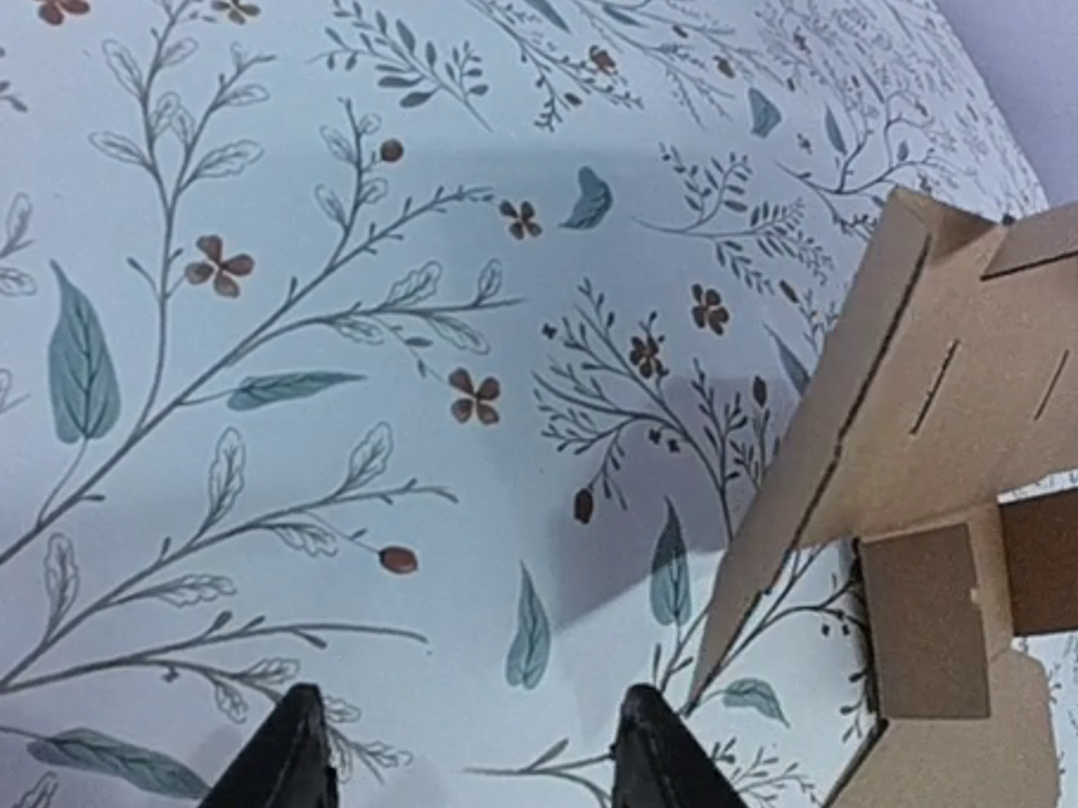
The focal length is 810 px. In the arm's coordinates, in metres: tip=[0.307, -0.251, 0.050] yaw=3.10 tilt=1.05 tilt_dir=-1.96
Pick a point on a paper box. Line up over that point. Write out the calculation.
Paper box: at (986, 340)
Going straight down, the gripper lands at: (326, 721)
Offset right in the image ≈ 0.130 m
Offset up in the image ≈ 0.077 m
Image right, in the arm's axes = (cos(yaw), sin(yaw)) = (cos(3.10), sin(3.10)) = (-0.999, 0.042)
Image up, in the arm's axes = (-sin(yaw), cos(yaw)) = (-0.042, -0.999)
Move = offset right · image right + offset up · image up = 0.130 · (-0.999, 0.042) + 0.077 · (-0.042, -0.999) = (-0.133, -0.071) m
Goal = tip + move = (0.307, -0.251) + (-0.133, -0.071) = (0.174, -0.322) m
Length of the move = √((-0.133)² + (-0.071)²) = 0.151 m
Lined up already (within 0.02 m)? 0.151 ≥ 0.02, so no
